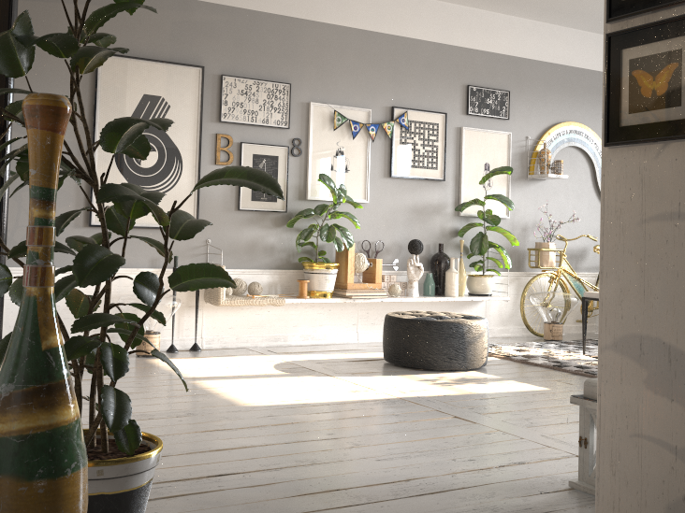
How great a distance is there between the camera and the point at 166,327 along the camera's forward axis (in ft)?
20.0

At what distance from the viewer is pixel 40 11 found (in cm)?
553

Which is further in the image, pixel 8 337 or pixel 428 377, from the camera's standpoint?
pixel 428 377

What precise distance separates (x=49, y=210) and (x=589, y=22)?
24.0ft

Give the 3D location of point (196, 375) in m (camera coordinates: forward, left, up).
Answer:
(5.07, 0.89, -0.72)

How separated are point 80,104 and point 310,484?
1.55 metres

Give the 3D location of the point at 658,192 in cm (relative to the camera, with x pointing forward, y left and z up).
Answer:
(245, -93, 19)

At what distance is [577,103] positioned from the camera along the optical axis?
26.8 feet

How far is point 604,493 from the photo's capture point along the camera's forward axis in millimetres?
2629

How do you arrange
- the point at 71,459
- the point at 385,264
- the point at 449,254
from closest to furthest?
1. the point at 71,459
2. the point at 385,264
3. the point at 449,254

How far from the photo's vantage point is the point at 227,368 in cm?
535

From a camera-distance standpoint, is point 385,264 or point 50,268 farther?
point 385,264

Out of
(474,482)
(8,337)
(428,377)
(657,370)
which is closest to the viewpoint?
(8,337)

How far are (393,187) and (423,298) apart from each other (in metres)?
0.98

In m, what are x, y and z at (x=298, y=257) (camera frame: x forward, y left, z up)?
(6.63, 0.35, -0.01)

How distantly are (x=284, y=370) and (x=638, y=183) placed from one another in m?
3.27

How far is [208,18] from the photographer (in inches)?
242

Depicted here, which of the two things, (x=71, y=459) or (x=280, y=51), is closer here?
(x=71, y=459)

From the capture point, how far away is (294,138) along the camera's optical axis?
656 cm

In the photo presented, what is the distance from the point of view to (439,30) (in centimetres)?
728

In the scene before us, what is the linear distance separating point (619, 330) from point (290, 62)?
451 centimetres

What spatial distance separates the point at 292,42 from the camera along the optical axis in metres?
6.53

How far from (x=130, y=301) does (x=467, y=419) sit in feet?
8.33
